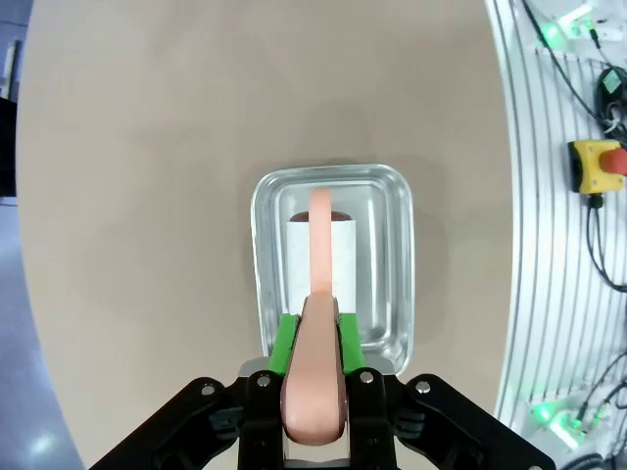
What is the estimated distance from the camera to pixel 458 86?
303mm

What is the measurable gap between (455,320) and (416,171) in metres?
0.15

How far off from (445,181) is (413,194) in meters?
0.03

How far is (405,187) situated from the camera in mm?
264

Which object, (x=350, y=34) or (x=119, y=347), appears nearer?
(x=350, y=34)

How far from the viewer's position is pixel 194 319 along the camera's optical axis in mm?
349

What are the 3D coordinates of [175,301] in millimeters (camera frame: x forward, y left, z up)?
(348, 142, -63)

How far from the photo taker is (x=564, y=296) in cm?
46.2

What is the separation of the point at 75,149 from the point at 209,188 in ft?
0.59

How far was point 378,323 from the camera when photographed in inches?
13.17

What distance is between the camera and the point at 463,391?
1.118ft

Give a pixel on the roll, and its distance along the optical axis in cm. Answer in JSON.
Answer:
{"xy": [343, 264], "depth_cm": 21.1}

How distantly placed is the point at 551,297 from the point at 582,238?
10.7cm

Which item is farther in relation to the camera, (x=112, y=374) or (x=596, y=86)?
(x=596, y=86)

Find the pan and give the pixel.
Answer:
(392,196)

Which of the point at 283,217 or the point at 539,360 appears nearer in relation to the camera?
the point at 283,217

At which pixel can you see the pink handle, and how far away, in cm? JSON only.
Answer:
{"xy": [315, 376], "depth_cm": 10.4}

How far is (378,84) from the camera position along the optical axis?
1.015ft

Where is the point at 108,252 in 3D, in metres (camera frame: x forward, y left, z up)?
(0.347, 0.225, -0.013)

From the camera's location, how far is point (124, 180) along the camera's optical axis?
0.34m
